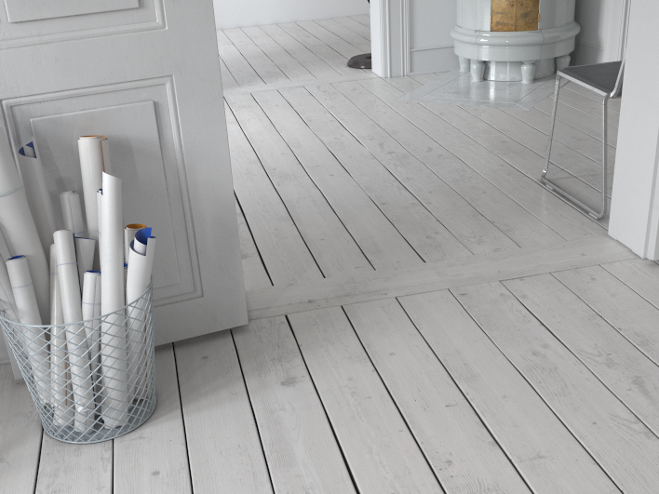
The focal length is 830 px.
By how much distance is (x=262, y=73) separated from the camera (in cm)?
582

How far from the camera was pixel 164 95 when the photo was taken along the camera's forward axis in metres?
2.10

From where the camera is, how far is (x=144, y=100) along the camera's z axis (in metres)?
2.08

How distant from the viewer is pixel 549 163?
3.68 metres

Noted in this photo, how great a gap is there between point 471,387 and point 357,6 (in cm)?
650

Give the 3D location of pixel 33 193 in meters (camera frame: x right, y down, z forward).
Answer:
(-0.72, -0.13, 1.98)

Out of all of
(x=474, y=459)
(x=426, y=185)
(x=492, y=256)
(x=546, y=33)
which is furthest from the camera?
(x=546, y=33)

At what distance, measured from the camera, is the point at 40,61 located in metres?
1.95

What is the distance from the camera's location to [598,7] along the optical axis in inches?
199

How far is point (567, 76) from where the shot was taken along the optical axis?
3216 millimetres

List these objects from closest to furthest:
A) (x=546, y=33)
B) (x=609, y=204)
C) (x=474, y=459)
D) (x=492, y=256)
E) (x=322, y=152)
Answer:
(x=474, y=459), (x=492, y=256), (x=609, y=204), (x=322, y=152), (x=546, y=33)

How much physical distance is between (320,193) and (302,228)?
0.37 m

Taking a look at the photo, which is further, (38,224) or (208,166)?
(208,166)

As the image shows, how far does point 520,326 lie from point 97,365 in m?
1.18

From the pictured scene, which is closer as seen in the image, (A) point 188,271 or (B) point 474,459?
(B) point 474,459

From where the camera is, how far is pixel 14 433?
2.01m

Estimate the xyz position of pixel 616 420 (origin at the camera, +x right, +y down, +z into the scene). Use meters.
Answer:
(0.67, 0.41, 1.95)

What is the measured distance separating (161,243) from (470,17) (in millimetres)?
3391

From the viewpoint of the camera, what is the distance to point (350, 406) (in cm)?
205

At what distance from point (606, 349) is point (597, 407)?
11.3 inches

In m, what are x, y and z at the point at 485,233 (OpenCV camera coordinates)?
(0.56, -0.05, 3.01)

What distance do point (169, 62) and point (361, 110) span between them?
2.73 meters

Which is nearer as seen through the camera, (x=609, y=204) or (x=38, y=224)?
(x=38, y=224)
